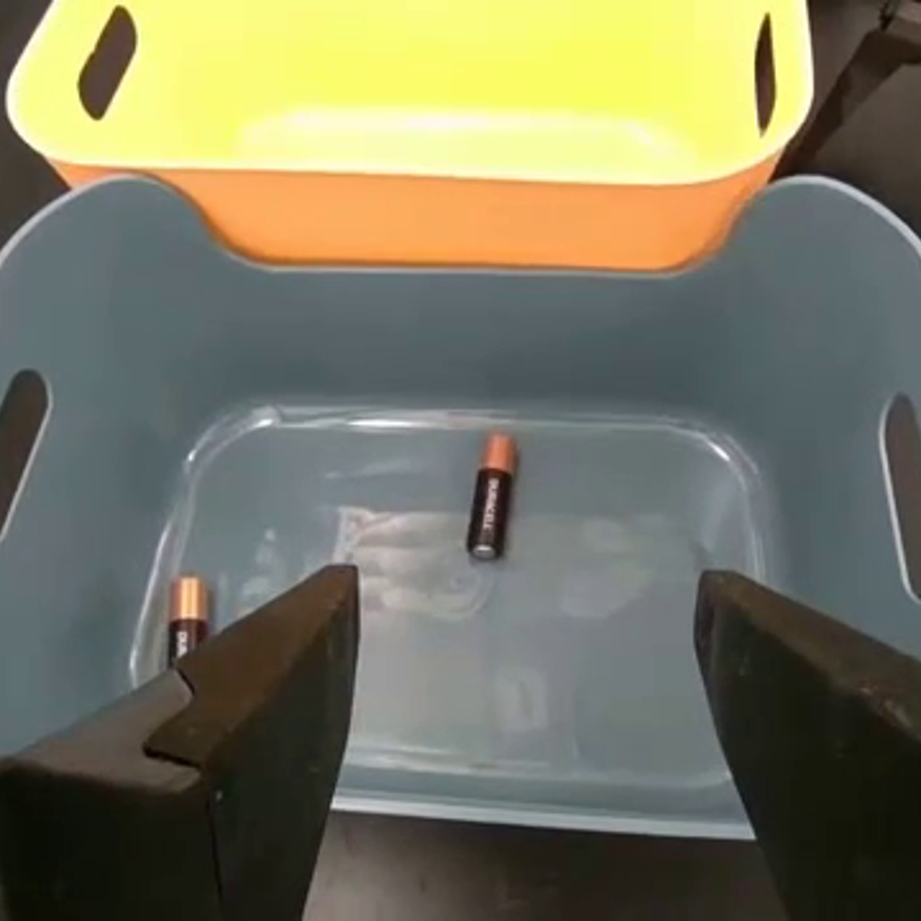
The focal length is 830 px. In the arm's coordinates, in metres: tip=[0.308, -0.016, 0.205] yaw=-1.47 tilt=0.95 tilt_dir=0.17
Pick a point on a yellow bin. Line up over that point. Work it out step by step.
Yellow bin: at (461, 131)
Where the gripper would land: (545, 867)
Gap right in the image ≈ -0.022 m
Gap up in the image ≈ 0.336 m
Image right, in the arm's axes = (cos(yaw), sin(yaw)) = (cos(-1.47), sin(-1.47)) = (0.101, -0.995)
Image up, in the arm's axes = (-sin(yaw), cos(yaw)) = (0.995, 0.101)
Move = gap right · image right + gap up · image up = -0.022 · (0.101, -0.995) + 0.336 · (0.995, 0.101) = (0.332, 0.056) m
New position = tip + move = (0.308, -0.016) + (0.332, 0.056) = (0.640, 0.040) m
Length of the move = √(0.332² + 0.056²) = 0.337 m
Lined up to begin with (within 0.02 m)? 0.337 ≥ 0.02, so no
